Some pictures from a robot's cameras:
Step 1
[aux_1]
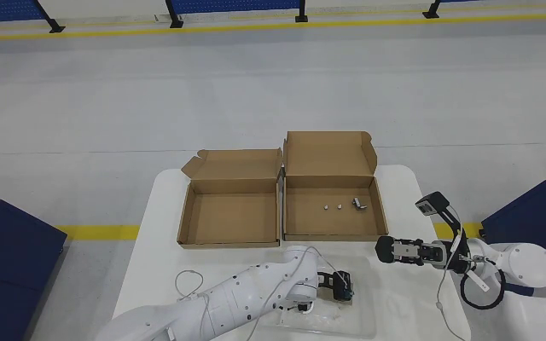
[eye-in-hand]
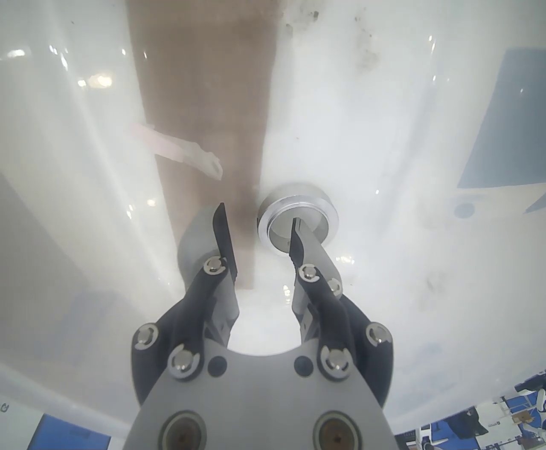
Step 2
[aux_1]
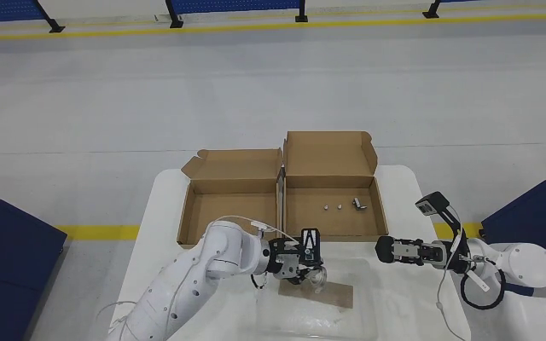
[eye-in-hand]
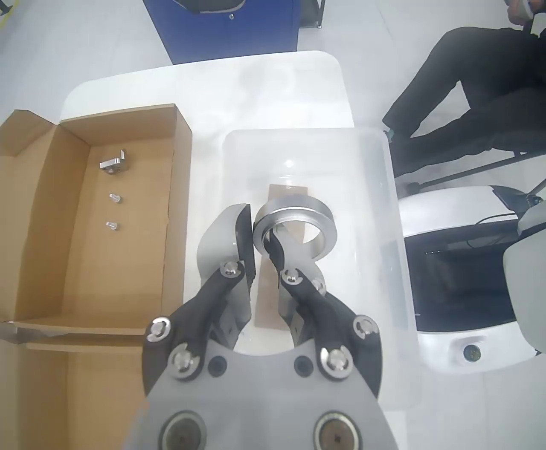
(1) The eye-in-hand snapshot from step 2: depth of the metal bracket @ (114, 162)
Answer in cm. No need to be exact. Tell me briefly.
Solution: 33 centimetres, roughly.
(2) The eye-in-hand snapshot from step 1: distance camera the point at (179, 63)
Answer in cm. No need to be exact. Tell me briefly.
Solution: It's 9 centimetres away.
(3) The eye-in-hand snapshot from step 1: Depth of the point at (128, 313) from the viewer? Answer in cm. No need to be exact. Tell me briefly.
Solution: Around 21 centimetres.
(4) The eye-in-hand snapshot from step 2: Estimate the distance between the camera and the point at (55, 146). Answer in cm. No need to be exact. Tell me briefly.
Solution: About 31 centimetres from the camera.
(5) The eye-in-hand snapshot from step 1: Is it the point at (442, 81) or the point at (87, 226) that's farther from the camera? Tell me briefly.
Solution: I'd go with the point at (87, 226).
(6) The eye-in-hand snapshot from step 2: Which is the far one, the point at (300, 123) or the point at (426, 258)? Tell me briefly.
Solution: The point at (426, 258) lies farther out.
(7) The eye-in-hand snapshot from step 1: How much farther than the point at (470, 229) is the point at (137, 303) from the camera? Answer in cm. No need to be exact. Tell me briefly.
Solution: Depth difference is 6 centimetres.
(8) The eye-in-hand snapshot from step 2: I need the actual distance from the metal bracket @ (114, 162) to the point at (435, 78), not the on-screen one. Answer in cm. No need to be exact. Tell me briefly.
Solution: Approximately 105 centimetres.
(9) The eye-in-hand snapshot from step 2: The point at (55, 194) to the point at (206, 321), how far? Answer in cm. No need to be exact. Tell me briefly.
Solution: About 41 centimetres, straight-line.
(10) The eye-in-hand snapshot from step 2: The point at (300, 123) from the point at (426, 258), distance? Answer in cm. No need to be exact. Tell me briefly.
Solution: About 63 centimetres apart.
